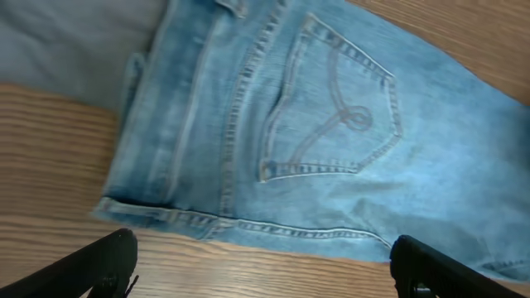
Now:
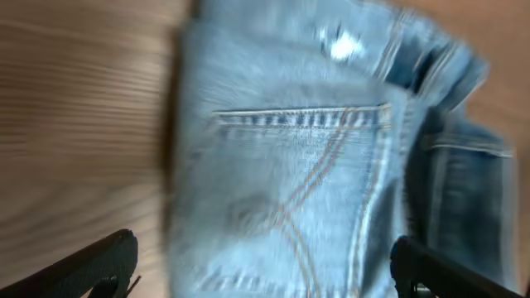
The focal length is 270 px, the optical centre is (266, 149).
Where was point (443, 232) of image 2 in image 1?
out of view
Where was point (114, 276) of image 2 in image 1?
on the gripper
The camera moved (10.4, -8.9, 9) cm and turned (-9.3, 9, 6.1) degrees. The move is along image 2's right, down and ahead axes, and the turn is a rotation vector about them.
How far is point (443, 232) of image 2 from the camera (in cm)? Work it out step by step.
Match in image 1: out of view, so can't triangulate
Estimated depth ≈ 33.0 cm
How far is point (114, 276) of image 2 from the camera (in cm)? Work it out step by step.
Match in image 1: it moves with the camera, so can't triangulate
Estimated depth ≈ 8.2 cm
